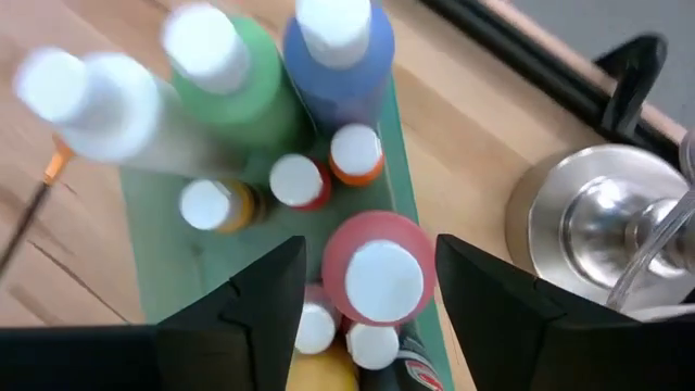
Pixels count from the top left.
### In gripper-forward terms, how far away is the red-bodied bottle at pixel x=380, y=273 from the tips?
about 1.1 cm

